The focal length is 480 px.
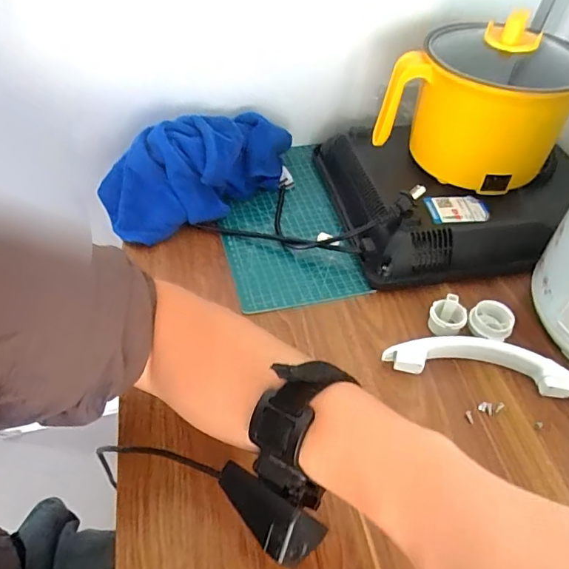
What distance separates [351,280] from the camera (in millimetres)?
524

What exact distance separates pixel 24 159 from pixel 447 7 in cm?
50.8

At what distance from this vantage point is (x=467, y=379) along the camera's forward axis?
43.8 cm

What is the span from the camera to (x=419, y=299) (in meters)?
0.510

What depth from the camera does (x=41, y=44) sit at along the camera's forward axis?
45.7 centimetres

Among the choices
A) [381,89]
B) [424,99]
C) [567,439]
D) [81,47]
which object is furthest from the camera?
[381,89]

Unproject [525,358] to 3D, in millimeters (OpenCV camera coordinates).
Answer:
(220, 68, 427)

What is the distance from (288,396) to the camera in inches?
10.42

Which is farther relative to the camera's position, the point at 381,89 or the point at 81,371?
the point at 381,89

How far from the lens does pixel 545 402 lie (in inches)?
16.66

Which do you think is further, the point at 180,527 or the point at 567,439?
the point at 567,439

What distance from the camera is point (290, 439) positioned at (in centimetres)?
25.3

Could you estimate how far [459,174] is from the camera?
601 millimetres

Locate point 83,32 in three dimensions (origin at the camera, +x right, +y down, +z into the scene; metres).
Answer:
(-0.168, -0.212, 0.425)

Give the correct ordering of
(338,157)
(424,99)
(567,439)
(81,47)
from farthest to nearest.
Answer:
(338,157) > (424,99) > (81,47) > (567,439)

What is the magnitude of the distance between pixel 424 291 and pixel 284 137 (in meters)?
0.292

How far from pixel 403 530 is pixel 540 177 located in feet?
1.794

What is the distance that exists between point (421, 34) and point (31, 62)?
1.421 feet

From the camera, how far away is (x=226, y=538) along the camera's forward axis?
13.42 inches

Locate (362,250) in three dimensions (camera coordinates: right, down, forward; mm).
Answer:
(86, -37, 531)

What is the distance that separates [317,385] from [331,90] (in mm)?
598

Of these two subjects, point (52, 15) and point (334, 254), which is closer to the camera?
point (52, 15)

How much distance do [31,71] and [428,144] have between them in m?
0.433
